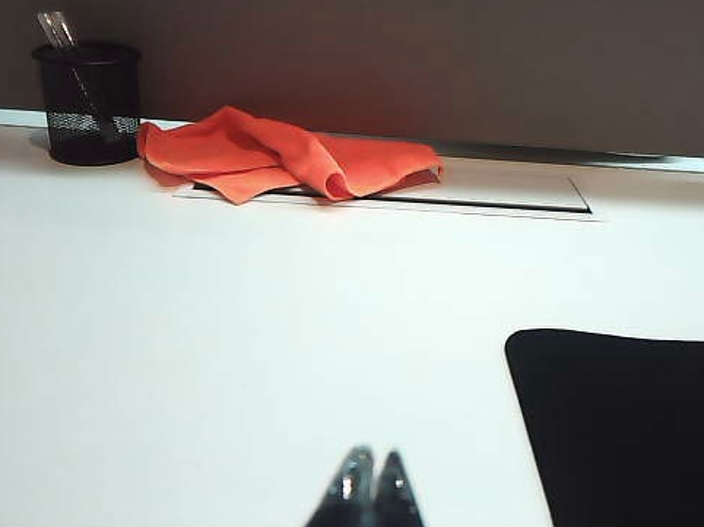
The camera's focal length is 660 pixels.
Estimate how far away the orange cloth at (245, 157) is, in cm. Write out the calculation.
Real size ≈ 24.9 cm
Edge pixels: (137, 136), (393, 186)
Size in pixels = √((393 - 137)² + (186 - 136)²) = 261 px
Depth = focal length · real size / size in pixels = 660 · 24.9 / 261 = 63.0 cm
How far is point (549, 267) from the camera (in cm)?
52.9
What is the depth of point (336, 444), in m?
0.335
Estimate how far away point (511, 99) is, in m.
0.712
